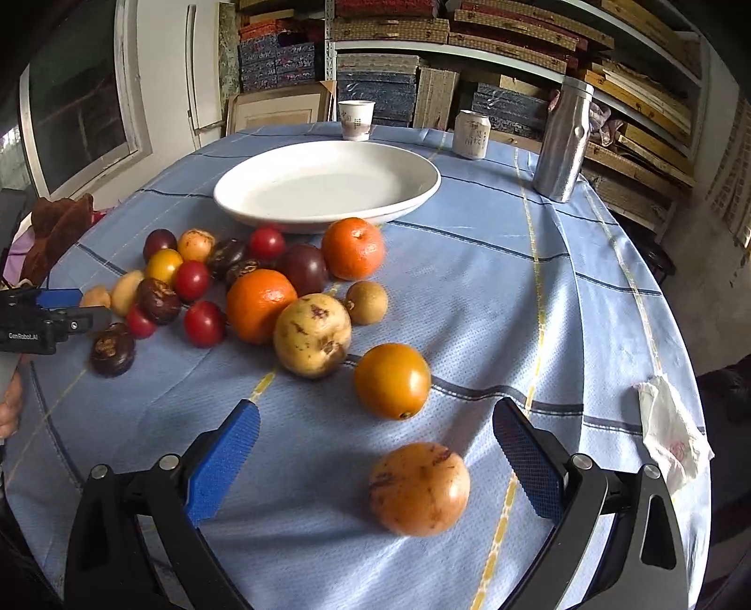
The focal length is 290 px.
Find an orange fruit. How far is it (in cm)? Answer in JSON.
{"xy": [392, 380], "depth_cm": 13.0}
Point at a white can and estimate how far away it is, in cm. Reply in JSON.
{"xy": [472, 134], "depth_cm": 41.3}
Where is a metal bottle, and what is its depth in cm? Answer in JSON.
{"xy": [563, 141], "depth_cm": 30.1}
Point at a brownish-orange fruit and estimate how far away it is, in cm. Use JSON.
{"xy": [419, 488], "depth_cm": 9.4}
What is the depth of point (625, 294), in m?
0.222
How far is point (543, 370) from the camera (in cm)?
16.3
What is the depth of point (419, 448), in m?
0.112
